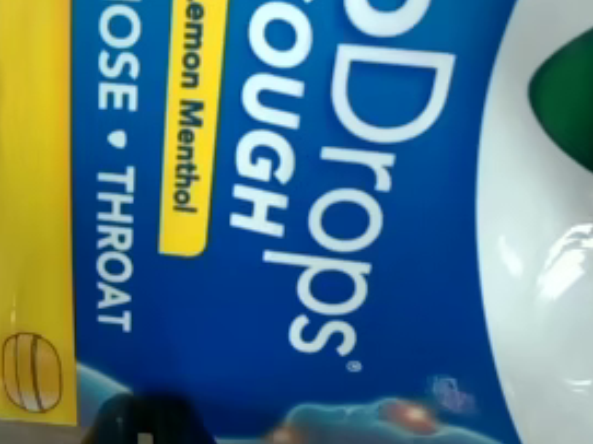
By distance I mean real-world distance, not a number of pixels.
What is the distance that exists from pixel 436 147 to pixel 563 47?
0.048 ft

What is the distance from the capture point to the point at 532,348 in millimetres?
88

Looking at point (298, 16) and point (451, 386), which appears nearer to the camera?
point (298, 16)

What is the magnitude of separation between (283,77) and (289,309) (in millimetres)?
27

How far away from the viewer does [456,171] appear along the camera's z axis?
7.6 centimetres

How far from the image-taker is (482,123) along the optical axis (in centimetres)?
7.4

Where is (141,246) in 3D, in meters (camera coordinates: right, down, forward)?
(-0.017, 0.003, 0.079)

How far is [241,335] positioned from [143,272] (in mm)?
14

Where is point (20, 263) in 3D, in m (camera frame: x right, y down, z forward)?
(-0.033, 0.005, 0.081)

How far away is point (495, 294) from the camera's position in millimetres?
84

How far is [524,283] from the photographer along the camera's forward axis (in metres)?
0.084

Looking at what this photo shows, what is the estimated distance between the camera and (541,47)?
0.071 metres

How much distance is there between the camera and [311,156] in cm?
7.4

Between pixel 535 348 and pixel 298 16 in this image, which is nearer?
pixel 298 16

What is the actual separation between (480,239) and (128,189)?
38 millimetres

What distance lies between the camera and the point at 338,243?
7.9cm

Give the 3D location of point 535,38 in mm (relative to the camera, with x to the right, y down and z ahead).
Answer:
(22, -17, 71)

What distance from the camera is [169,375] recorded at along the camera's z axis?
88 mm
